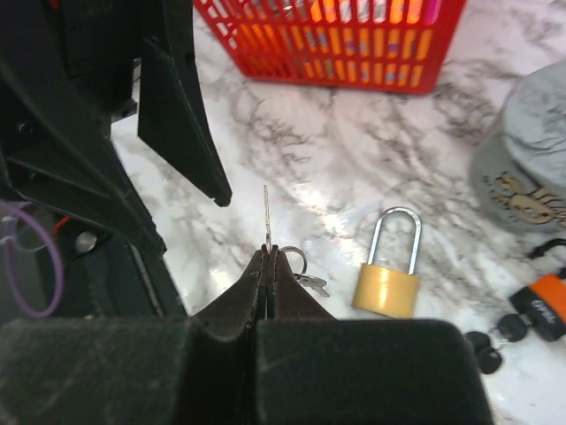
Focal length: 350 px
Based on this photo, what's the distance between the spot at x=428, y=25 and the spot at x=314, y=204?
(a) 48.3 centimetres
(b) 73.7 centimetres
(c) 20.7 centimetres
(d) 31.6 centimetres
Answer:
(c)
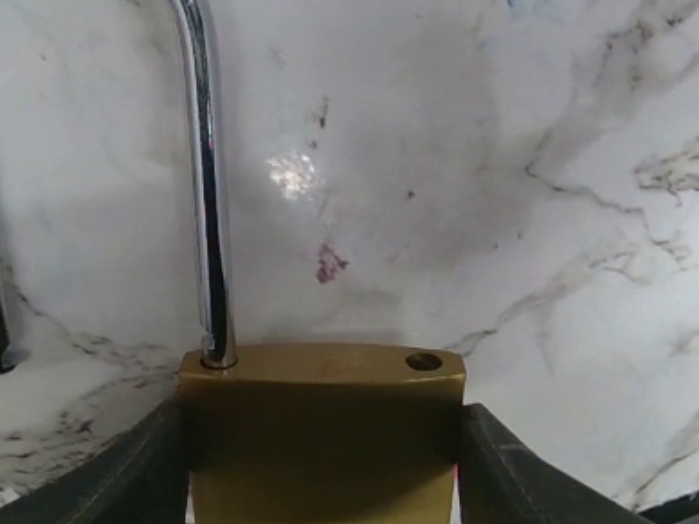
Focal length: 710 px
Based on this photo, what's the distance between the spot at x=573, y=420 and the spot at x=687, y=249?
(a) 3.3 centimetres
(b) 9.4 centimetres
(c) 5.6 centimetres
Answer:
(c)
